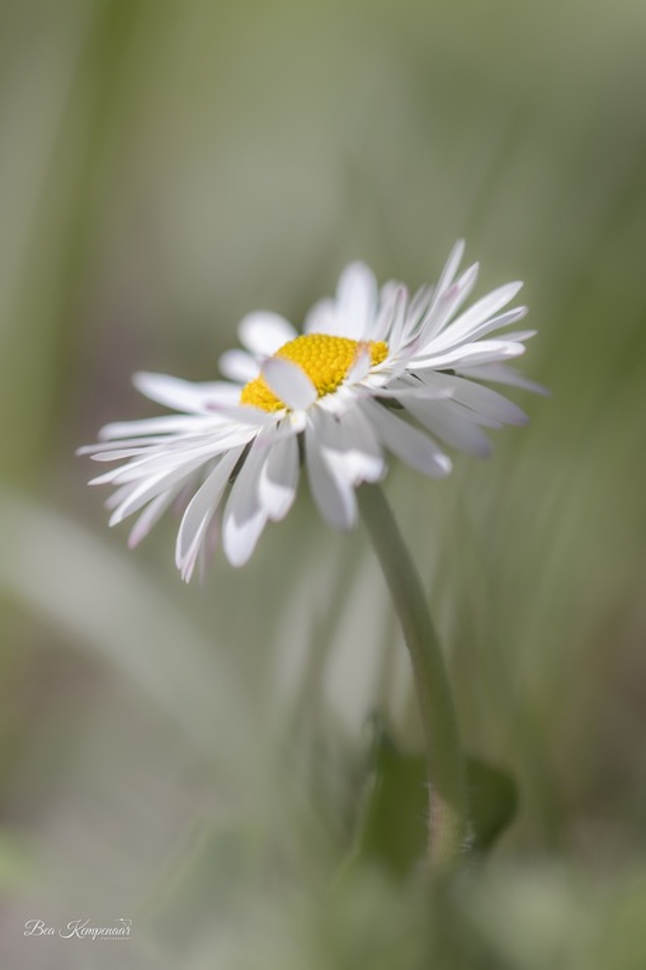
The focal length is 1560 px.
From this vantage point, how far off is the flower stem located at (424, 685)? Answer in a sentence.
From the viewpoint of this photo, the flower stem located at (424, 685) is 0.07 m away.
